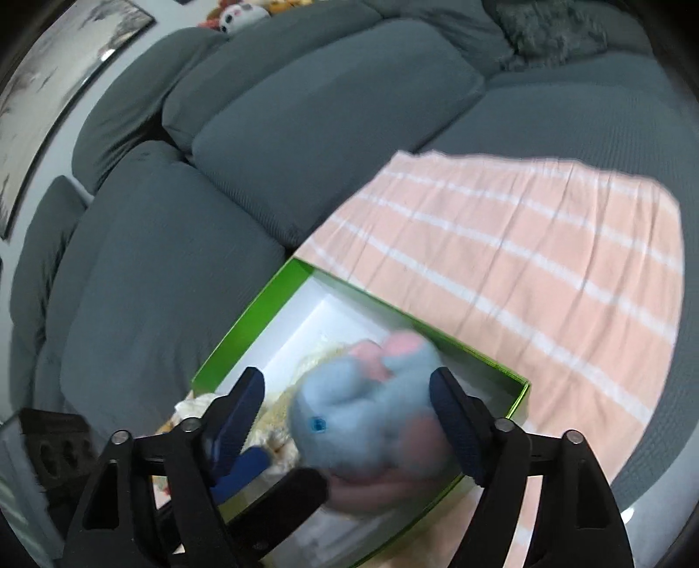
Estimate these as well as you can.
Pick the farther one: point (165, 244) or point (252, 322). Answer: Point (165, 244)
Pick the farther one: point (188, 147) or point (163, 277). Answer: Point (188, 147)
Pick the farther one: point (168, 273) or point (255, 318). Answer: Point (168, 273)
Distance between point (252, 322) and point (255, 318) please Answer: ~6 millimeters
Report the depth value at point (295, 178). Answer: ~431 millimeters
